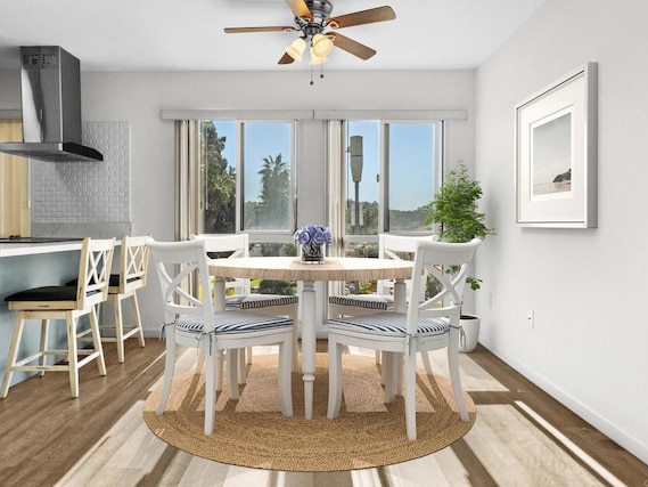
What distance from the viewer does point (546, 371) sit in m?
3.22

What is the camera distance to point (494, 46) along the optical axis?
4086 mm

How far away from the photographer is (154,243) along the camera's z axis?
2.43m

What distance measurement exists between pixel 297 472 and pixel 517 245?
2.40 meters

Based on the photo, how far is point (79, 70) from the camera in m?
4.43

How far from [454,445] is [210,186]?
3.29 meters

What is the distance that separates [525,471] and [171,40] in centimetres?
366

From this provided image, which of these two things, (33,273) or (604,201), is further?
(33,273)

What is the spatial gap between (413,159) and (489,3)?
5.51 feet

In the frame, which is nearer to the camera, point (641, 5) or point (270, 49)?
point (641, 5)

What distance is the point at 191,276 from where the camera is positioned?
15.5ft

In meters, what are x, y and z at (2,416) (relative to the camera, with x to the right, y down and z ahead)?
(-1.68, 0.90, 2.63)

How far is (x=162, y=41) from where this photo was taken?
155 inches

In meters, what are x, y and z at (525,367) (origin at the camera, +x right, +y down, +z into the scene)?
(1.36, 0.84, 3.50)

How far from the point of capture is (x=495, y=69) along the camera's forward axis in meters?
4.18

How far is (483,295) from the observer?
14.6ft

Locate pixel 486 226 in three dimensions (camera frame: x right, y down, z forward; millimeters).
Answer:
(1369, -144, 4364)

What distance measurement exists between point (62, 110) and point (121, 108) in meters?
0.59

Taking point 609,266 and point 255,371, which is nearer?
point 609,266

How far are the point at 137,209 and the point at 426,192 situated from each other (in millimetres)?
2688

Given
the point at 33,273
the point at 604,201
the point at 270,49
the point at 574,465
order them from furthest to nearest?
the point at 270,49 → the point at 33,273 → the point at 604,201 → the point at 574,465

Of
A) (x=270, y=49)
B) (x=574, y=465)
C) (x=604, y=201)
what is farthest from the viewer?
(x=270, y=49)

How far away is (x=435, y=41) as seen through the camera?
398 cm
